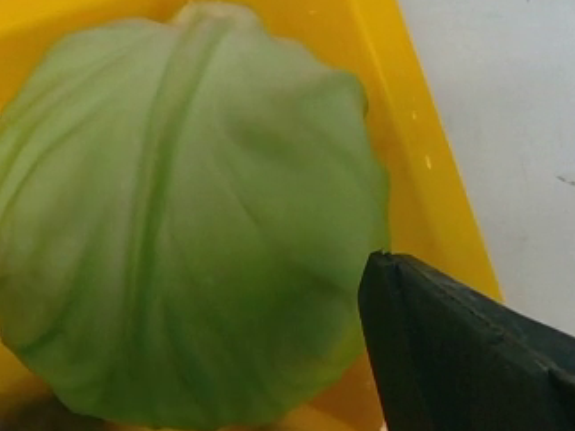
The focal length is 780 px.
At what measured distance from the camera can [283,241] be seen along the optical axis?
0.153m

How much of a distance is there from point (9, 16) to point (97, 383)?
0.083 m

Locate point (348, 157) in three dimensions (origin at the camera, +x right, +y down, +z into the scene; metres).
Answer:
(0.012, -0.012, 0.161)

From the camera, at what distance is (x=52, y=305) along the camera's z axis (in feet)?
0.492

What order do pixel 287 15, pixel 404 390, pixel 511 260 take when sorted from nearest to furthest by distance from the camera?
pixel 404 390
pixel 287 15
pixel 511 260

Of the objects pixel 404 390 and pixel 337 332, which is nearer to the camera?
pixel 404 390

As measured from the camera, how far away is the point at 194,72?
5.96 inches

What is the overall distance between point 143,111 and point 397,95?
0.209ft

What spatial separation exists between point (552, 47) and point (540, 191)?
0.152ft

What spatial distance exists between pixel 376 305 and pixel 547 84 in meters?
0.142

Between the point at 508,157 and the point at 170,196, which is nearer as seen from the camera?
the point at 170,196

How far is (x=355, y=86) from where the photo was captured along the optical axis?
0.170 metres

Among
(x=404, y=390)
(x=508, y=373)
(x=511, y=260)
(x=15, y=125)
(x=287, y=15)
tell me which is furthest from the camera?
(x=511, y=260)

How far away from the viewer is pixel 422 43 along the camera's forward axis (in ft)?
0.820

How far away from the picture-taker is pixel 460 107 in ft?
0.828

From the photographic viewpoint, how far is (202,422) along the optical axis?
16.5 centimetres

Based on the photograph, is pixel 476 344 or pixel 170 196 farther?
pixel 170 196

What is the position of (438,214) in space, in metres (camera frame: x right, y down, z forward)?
(0.034, -0.001, 0.185)

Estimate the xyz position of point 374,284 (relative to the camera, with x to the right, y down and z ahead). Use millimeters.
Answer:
(15, 12, 147)

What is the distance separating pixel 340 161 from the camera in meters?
0.159

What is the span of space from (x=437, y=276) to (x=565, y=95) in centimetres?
15.3

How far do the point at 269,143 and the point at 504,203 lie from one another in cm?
12.5

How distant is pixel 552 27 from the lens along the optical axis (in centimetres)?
25.9
